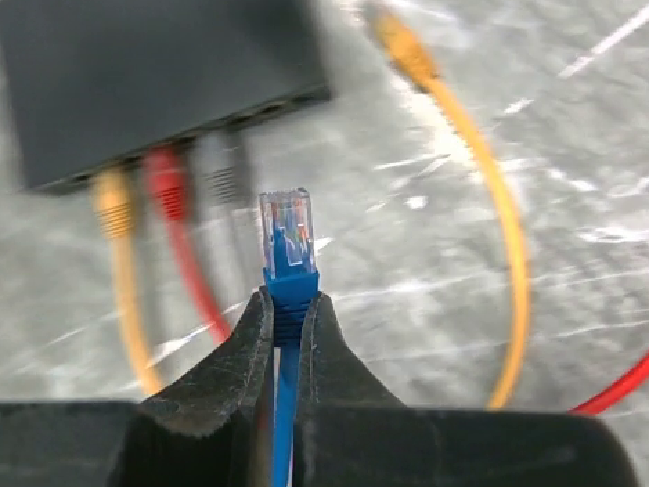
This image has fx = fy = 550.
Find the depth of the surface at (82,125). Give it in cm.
approximately 25.0 centimeters
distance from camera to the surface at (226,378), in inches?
approximately 3.5 inches
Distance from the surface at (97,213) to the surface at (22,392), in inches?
approximately 4.2 inches
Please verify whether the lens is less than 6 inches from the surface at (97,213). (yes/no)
no
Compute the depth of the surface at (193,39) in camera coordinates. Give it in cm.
approximately 23.5 centimeters
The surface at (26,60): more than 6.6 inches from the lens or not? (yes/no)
yes
